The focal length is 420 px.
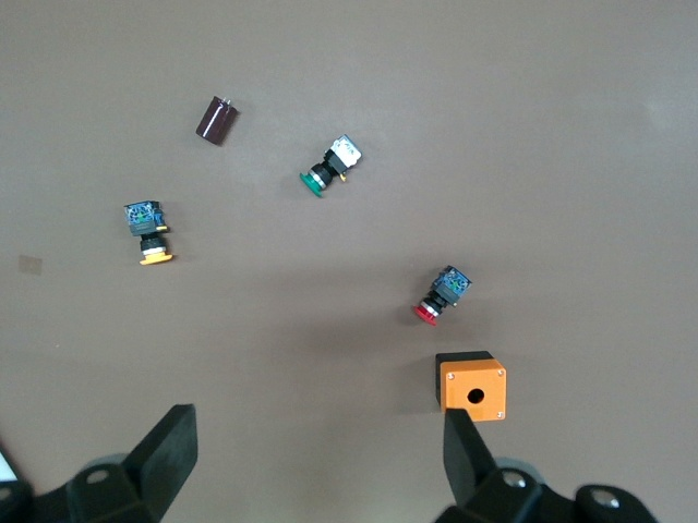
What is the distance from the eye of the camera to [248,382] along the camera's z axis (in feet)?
1.94

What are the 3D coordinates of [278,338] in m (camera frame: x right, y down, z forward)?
(-0.101, 0.103, 0.581)

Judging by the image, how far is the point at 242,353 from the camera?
584 mm

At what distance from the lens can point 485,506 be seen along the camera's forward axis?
9.6 cm

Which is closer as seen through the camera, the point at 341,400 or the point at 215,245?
the point at 215,245

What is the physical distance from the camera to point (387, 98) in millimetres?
530

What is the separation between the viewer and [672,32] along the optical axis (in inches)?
20.58

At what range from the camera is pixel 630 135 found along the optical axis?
543 millimetres

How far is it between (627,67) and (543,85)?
108 millimetres

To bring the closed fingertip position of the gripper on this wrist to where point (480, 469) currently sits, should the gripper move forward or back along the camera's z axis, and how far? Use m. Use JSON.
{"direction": "back", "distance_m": 0.050}

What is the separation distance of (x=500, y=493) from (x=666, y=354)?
649mm

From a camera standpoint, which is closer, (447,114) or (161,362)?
(447,114)

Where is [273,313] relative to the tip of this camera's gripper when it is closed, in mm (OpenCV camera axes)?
(-96, 8, 412)

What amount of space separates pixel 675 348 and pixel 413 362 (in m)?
0.37

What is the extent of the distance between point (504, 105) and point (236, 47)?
1.127 feet

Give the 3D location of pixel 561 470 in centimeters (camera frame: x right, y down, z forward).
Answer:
(31.1, 30.8, 62.2)

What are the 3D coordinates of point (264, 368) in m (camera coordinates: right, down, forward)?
(-0.122, 0.148, 0.589)

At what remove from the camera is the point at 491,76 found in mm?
528

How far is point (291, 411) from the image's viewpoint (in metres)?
0.60

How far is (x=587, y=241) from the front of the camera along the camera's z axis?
0.57 metres

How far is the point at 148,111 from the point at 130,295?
24.3cm

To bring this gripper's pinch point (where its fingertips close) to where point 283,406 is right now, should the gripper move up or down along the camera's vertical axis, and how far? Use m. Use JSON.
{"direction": "down", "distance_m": 0.145}

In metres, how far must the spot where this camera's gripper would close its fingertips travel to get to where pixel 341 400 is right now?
0.46

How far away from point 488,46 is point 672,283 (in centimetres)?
40.9

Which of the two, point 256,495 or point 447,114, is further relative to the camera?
point 256,495
